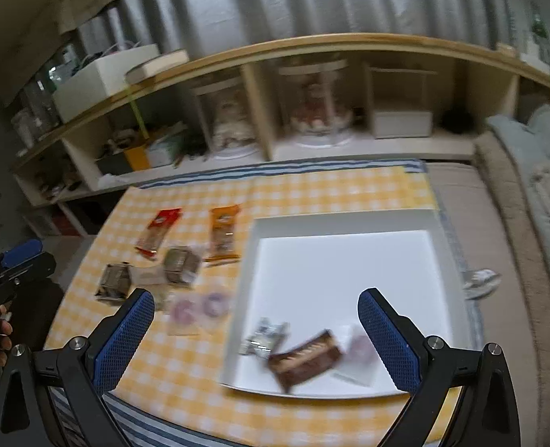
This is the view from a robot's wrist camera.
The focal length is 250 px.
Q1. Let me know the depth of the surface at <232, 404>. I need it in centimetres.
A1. 25.3 centimetres

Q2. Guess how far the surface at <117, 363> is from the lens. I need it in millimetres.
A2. 66 millimetres

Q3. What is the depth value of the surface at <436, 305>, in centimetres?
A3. 29.2 centimetres

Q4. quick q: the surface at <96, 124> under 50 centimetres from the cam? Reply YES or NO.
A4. NO

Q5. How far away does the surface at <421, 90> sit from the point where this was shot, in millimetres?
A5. 515 millimetres

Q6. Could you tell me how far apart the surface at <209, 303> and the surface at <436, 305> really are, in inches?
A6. 13.7 inches

